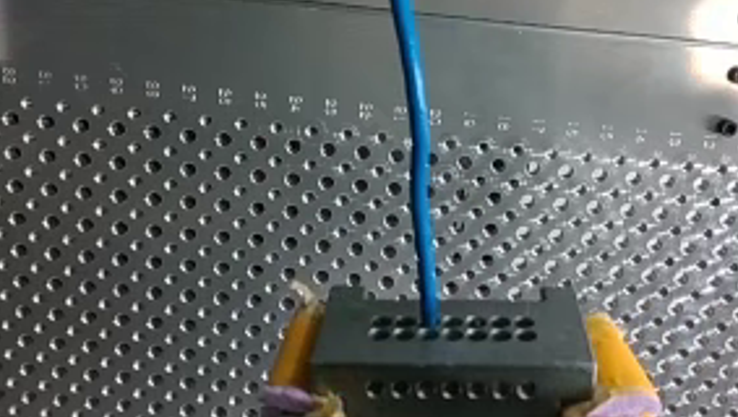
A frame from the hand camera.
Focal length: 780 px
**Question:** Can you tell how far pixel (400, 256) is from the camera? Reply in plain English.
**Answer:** The z-distance from the camera to pixel (400, 256) is 47.5 cm.

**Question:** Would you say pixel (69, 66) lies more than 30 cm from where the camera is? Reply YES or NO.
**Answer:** YES.

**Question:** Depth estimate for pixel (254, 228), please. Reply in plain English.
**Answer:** The distance from the camera to pixel (254, 228) is 47.7 cm.

